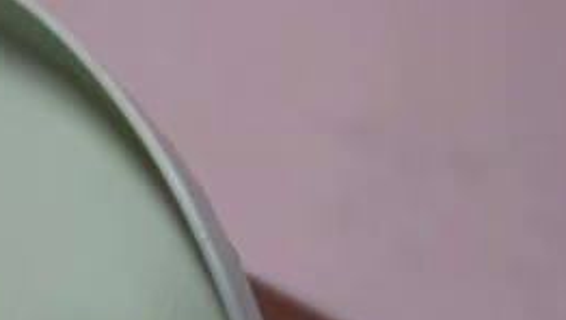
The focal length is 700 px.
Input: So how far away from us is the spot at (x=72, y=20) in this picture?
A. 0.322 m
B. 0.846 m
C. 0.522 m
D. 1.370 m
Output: C. 0.522 m
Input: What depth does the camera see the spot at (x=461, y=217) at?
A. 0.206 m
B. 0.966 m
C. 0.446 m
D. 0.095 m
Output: C. 0.446 m
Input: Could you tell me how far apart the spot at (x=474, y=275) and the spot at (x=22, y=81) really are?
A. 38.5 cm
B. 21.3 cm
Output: A. 38.5 cm
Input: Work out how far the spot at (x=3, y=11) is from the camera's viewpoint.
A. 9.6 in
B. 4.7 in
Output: B. 4.7 in
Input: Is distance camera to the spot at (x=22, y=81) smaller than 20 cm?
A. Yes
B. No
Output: A. Yes
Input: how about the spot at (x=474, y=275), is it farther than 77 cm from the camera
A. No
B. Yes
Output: A. No
